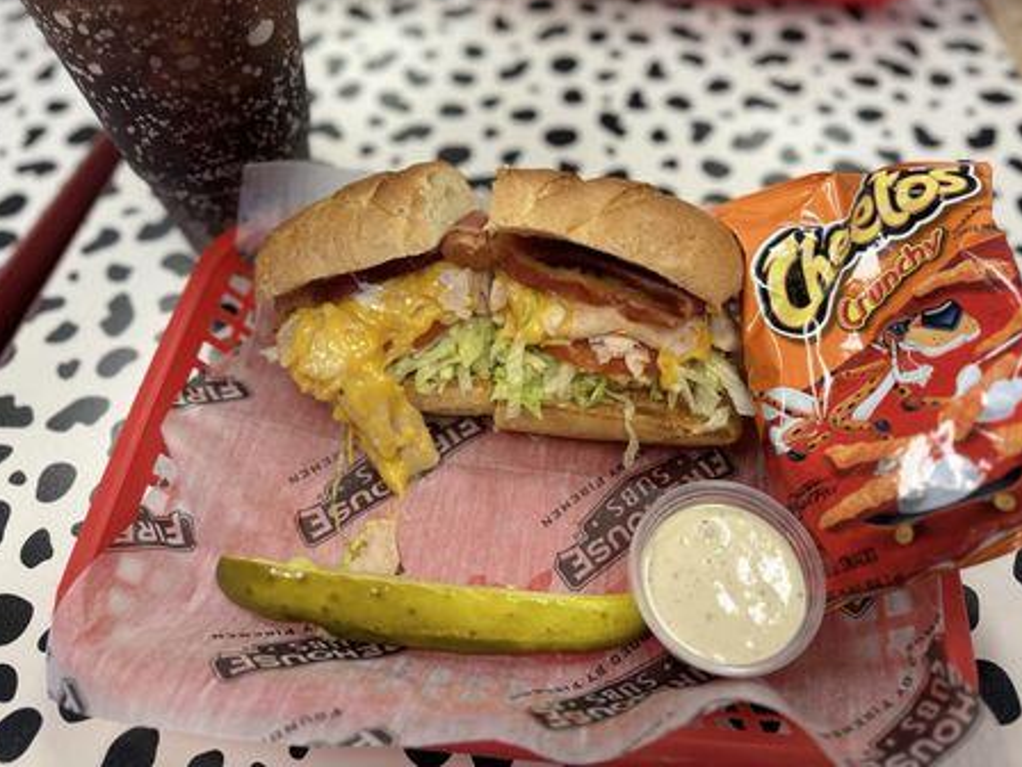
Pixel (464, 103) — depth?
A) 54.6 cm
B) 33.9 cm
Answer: A)
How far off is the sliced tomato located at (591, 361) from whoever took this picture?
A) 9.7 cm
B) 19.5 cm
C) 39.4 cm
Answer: C)
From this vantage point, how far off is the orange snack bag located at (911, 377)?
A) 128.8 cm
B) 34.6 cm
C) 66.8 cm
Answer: B)
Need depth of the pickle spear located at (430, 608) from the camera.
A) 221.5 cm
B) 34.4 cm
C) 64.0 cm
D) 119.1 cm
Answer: B)
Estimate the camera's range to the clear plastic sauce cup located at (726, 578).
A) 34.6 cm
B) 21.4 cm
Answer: A)
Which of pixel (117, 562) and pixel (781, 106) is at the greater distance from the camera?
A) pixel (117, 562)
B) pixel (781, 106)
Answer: B)
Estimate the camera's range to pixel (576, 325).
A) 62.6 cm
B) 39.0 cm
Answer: B)
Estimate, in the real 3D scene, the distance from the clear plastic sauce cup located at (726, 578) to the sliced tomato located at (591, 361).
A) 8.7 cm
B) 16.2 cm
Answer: A)
